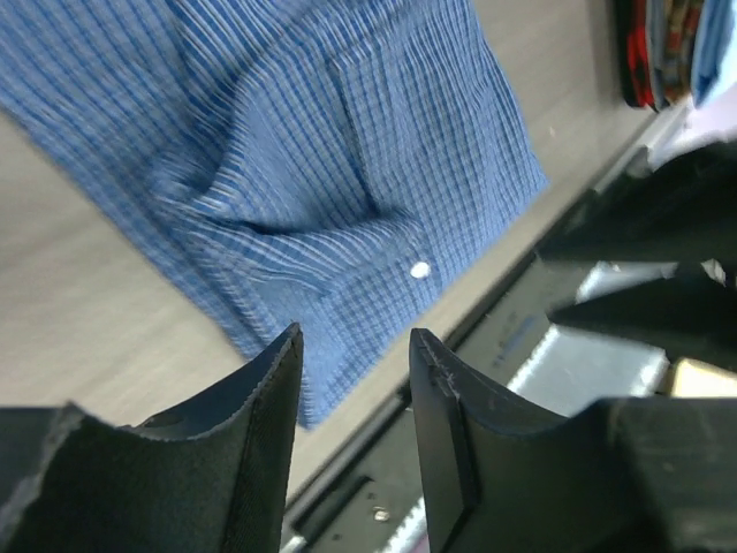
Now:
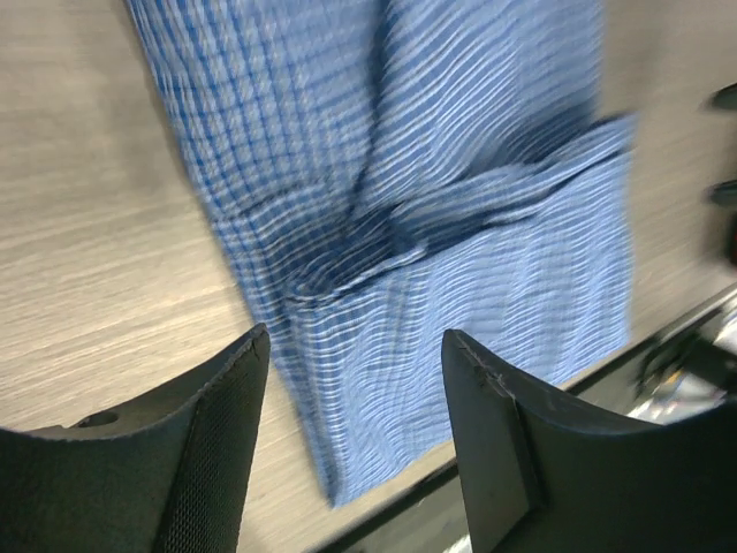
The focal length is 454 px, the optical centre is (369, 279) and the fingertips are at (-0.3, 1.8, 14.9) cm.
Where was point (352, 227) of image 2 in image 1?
[196, 110]
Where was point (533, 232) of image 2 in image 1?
[396, 69]
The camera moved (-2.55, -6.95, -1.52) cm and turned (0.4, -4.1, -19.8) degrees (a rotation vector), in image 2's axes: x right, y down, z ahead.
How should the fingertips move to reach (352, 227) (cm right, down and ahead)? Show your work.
In image 1: (196, 110)
Lens distortion: small
Corrected for the turn = (196, 110) rotated by (-0.4, 4.1, 19.8) degrees = (297, 75)
Parallax in y = 75 - 227 = -152 px
Pixels from centre = 75 - 279 = -204 px
Depth = (focal length × move down - pixels from centre × move ahead) / parallax = (454 × (-6.95) - (-204) × (-1.52)) / (-152) = (-3155.3 - 310.08) / (-152) = -3465.38 / (-152) = 22.8 cm
Right of the camera = (x - centre x) × depth / focal length = (352 - 369) × 22.8 / 454 = -0.9 cm
Down from the camera = (y - centre y) × depth / focal length = (227 - 279) × 22.8 / 454 = -2.6 cm
From the fingertips = (right, down, depth) - fingertips = (-0.9, -2.6, 22.8) - (-0.3, 1.8, 14.9) = (-0.6, -4.4, 7.9) cm
Between the fingers? no
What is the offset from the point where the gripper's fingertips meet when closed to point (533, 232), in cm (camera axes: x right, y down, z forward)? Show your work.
In image 1: (396, 69)
Lens distortion: small
Corrected for the turn = (396, 69) rotated by (-0.4, 4.1, 19.8) degrees = (498, 98)
Parallax in y = 98 - 232 = -134 px
Pixels from centre = 98 - 279 = -181 px
Depth = (focal length × move down - pixels from centre × move ahead) / parallax = (454 × (-6.95) - (-181) × (-1.52)) / (-134) = (-3155.3 - 275.12) / (-134) = -3430.42 / (-134) = 25.6 cm
Right of the camera = (x - centre x) × depth / focal length = (533 - 369) × 25.6 / 454 = 9.2 cm
Down from the camera = (y - centre y) × depth / focal length = (232 - 279) × 25.6 / 454 = -2.7 cm
From the fingertips = (right, down, depth) - fingertips = (9.2, -2.7, 25.6) - (-0.3, 1.8, 14.9) = (9.5, -4.5, 10.7) cm
Between the fingers? no
